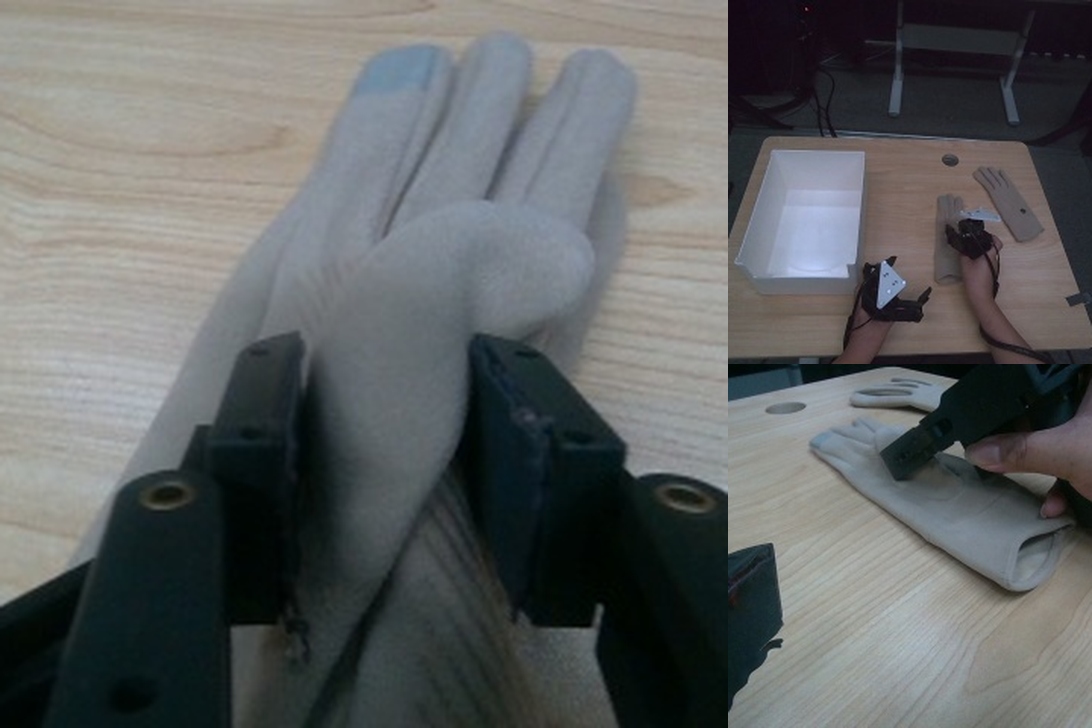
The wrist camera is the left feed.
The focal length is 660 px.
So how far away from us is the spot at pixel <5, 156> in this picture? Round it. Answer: That's 16 cm.
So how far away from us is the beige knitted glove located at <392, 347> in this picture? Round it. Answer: That's 9 cm.
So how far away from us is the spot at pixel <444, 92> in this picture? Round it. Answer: That's 14 cm.
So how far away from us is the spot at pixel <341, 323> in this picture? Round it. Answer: That's 9 cm.
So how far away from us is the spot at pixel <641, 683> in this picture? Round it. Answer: That's 7 cm.
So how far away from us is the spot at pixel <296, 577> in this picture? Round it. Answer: That's 8 cm.
